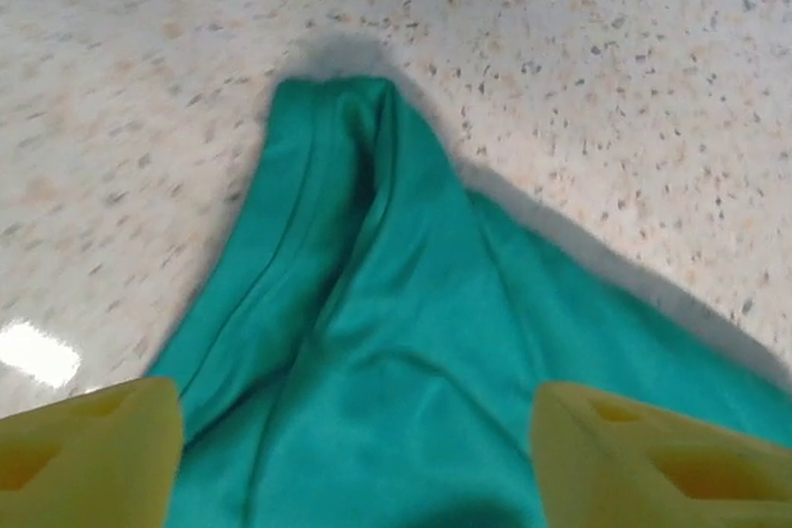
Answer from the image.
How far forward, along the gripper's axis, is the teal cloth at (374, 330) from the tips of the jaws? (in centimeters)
7.7 centimeters
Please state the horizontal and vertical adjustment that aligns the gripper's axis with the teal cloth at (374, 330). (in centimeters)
Right: 0.6 centimeters; down: 4.8 centimeters
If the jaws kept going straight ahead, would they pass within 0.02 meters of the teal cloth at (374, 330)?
No
